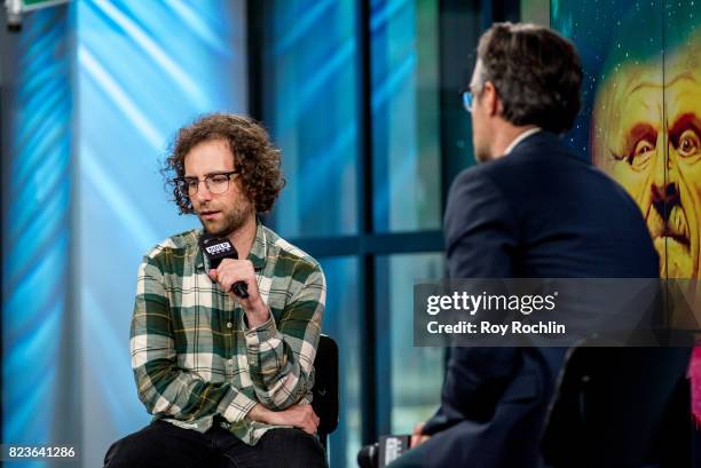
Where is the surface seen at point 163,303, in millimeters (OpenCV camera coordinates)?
(-440, 164, 5005)

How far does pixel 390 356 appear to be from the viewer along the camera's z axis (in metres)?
9.62

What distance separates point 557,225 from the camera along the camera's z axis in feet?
11.9

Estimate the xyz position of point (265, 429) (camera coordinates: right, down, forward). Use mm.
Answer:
(-195, 447, 4864)

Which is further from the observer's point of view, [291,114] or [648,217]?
[291,114]

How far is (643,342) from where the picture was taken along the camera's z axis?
3.63m

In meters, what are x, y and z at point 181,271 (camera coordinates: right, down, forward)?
(-0.40, 0.09, 5.08)

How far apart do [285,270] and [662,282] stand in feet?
3.67

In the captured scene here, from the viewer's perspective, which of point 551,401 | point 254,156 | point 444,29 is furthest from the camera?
point 444,29

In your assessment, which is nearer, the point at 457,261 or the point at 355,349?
the point at 457,261

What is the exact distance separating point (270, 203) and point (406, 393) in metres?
4.30

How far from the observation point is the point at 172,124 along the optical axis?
33.0 ft

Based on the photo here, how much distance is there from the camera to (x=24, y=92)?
9.73m

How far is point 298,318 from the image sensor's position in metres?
4.96

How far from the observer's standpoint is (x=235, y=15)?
10.6 m

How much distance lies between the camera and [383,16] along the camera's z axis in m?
9.60

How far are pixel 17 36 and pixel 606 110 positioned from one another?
13.9 ft

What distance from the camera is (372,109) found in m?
9.67

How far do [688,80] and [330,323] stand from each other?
4.73 meters

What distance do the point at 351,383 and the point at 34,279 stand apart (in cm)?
153

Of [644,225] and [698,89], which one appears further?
[698,89]

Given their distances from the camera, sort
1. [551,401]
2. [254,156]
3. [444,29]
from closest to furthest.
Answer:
[551,401], [254,156], [444,29]

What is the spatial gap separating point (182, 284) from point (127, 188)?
483 centimetres
